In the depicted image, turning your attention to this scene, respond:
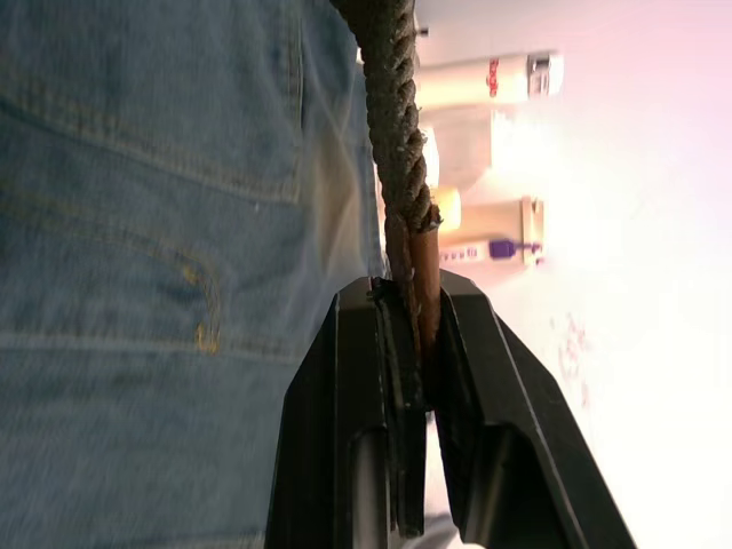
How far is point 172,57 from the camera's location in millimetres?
197

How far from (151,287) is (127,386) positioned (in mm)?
38

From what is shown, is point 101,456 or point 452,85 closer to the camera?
point 101,456

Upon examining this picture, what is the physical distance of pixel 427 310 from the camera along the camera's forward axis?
0.235ft

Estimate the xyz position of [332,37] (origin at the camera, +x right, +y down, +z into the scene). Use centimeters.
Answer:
(-2.5, -16.9, 32.5)

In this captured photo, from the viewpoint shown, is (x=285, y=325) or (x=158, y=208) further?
(x=285, y=325)

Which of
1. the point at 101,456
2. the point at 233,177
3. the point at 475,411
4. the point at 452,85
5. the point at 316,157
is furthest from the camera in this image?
the point at 452,85

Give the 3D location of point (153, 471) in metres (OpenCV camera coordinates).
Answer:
(-0.085, 0.081, 0.178)

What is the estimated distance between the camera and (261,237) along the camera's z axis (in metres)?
0.262

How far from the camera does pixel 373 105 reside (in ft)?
0.244

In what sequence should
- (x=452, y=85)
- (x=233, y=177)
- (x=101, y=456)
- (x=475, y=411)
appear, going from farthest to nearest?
(x=452, y=85)
(x=233, y=177)
(x=101, y=456)
(x=475, y=411)

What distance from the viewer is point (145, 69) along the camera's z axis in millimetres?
182

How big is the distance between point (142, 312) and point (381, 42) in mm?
145

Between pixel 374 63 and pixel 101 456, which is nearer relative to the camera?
pixel 374 63

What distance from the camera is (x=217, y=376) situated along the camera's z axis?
0.717 feet

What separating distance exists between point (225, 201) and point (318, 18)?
0.559 ft

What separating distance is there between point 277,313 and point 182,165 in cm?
10.8

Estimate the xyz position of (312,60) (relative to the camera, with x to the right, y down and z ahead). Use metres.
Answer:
(-0.037, -0.144, 0.308)

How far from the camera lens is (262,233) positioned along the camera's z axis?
263mm

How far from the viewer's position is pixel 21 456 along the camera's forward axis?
12.9cm

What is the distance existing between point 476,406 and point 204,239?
0.594ft

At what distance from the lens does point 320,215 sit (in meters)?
0.330

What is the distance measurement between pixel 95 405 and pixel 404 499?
0.423ft
